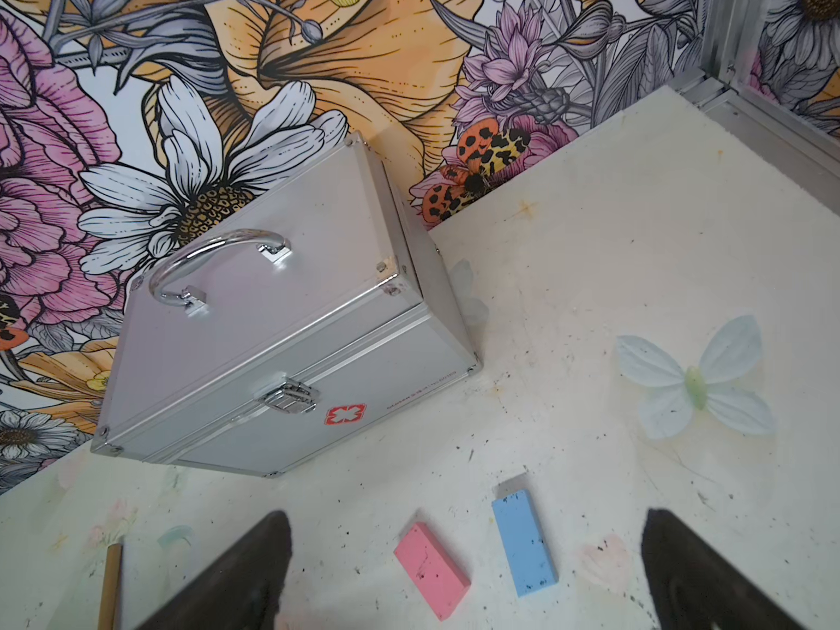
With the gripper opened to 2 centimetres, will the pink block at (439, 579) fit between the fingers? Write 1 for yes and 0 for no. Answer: 0
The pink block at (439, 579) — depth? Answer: ~27.8 centimetres.
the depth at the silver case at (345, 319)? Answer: ~23.5 centimetres.
